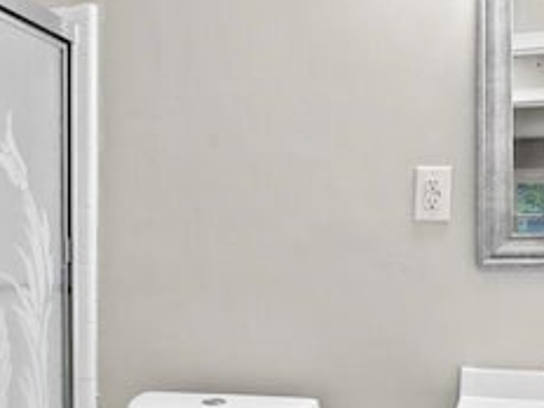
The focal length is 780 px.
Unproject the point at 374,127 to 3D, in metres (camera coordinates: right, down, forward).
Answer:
(0.23, -0.17, 1.78)

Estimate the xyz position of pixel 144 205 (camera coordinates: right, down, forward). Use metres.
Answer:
(-0.32, 0.01, 1.95)

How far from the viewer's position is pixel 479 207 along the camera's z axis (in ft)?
5.55

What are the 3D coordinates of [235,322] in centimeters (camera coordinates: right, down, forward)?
(-9, 29, 185)

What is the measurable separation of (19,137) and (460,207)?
3.26 ft

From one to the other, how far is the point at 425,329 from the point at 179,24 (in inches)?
37.3

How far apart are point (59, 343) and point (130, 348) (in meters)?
0.17

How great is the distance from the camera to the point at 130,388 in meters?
1.93

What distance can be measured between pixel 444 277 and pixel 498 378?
24 centimetres

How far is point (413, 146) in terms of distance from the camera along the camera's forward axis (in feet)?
5.76

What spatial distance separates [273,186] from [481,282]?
1.72 ft

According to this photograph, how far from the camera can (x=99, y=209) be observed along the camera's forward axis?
1983 mm

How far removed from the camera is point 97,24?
202cm

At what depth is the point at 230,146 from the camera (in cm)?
189

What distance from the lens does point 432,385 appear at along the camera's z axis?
1.70m

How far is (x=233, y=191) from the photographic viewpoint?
1.88 m

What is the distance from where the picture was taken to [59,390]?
1893mm

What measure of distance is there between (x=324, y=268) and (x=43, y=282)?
0.66m
